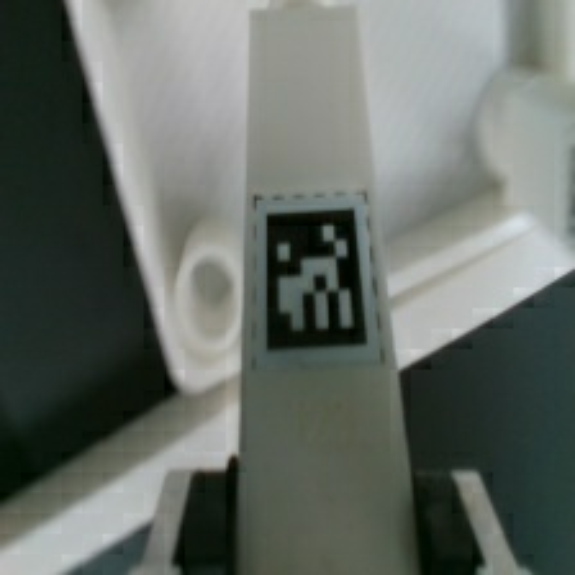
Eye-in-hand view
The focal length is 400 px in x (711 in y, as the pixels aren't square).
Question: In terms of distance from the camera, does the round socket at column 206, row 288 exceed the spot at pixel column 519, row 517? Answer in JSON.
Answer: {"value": false}

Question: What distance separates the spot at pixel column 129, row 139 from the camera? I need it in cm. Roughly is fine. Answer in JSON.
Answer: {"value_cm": 20}

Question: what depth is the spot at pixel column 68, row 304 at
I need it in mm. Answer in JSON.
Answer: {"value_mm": 216}

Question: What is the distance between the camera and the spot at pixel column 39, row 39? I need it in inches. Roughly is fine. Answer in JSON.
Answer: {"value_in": 8}

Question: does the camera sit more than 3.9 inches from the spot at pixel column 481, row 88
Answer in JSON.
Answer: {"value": true}

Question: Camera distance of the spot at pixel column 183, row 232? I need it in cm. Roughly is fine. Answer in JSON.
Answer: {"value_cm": 21}

